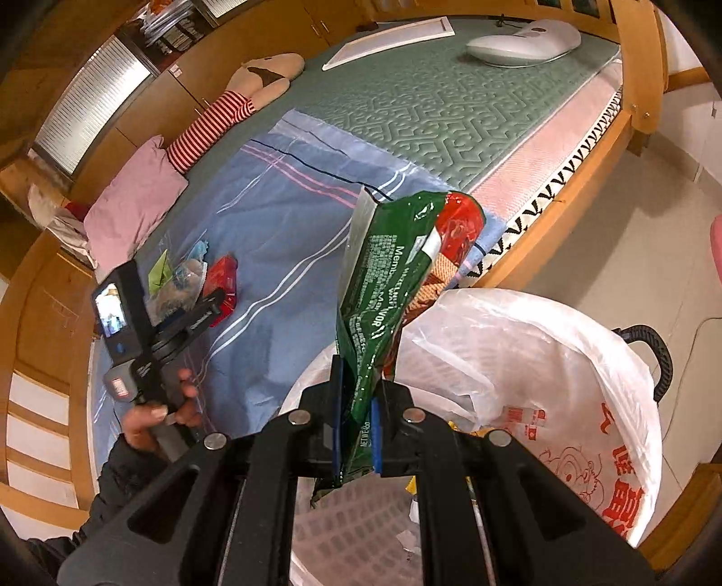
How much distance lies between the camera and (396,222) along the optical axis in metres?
0.110

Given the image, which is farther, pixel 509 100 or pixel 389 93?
pixel 389 93

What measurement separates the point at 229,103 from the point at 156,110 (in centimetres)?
50.9

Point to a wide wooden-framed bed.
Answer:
(582, 149)

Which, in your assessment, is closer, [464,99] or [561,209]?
[561,209]

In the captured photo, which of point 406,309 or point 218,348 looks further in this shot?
point 218,348

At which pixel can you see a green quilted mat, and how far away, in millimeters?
(429, 104), 382 millimeters

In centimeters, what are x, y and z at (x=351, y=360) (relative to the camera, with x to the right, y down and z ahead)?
(-0.3, 2.6, 10.4)

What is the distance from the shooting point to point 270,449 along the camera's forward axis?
6.3 centimetres

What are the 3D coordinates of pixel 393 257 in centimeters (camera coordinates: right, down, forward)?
(1.3, -1.3, 10.5)

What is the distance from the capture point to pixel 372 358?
9.6 cm

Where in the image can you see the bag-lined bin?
[563,360]

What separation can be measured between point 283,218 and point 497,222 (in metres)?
0.286

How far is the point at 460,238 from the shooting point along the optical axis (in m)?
0.106

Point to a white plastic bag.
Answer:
(600, 405)

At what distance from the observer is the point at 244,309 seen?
332mm

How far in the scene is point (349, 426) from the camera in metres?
0.097

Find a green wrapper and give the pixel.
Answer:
(387, 288)

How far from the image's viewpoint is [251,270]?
0.364m

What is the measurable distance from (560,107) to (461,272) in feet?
1.130

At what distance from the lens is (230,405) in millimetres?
274

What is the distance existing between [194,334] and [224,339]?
0.104m
